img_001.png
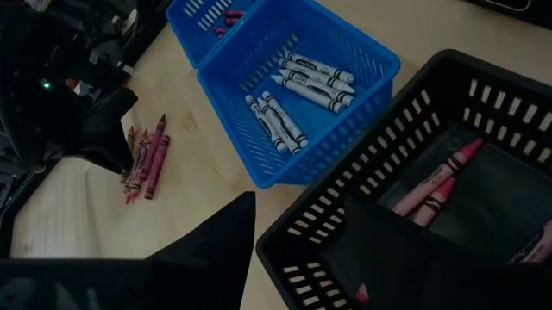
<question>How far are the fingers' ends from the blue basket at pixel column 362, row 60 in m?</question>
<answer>Around 0.129 m.</answer>
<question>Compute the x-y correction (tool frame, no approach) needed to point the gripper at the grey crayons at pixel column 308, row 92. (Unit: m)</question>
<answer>0.016 m right and 0.026 m up.</answer>
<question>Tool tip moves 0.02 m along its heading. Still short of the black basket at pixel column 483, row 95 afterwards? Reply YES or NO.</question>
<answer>YES.</answer>
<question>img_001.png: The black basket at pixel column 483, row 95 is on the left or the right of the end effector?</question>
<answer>Right.</answer>
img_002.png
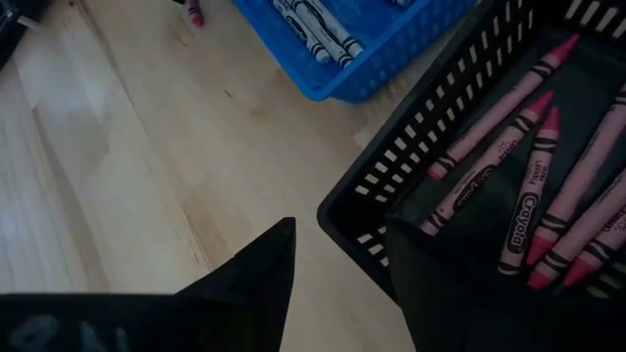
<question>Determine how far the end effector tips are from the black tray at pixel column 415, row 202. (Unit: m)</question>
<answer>Around 0.076 m.</answer>
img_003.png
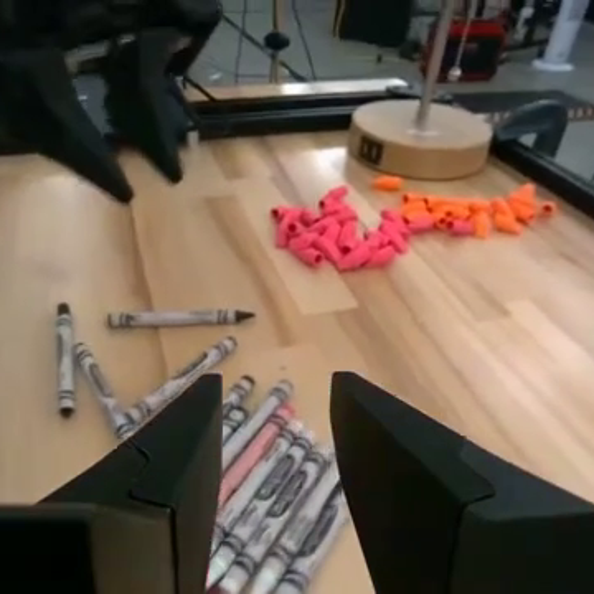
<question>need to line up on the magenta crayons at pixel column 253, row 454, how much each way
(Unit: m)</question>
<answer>0.001 m left and 0.103 m down.</answer>
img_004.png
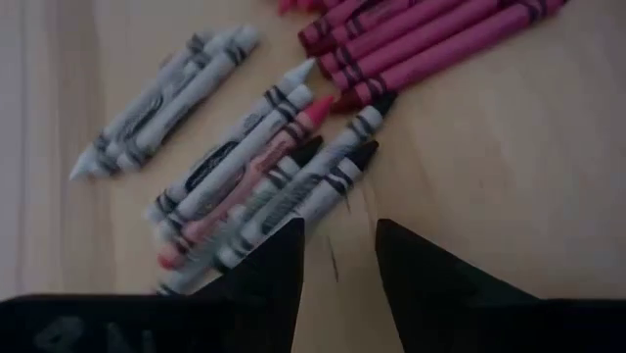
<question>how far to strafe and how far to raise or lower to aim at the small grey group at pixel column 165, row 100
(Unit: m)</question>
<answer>0.075 m left and 0.041 m up.</answer>
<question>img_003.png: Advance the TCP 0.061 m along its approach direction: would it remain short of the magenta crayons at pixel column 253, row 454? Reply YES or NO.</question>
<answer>YES.</answer>
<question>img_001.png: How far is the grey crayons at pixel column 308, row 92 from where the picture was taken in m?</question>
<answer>Around 0.242 m.</answer>
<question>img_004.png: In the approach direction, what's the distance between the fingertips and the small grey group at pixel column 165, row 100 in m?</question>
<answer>Around 0.043 m.</answer>
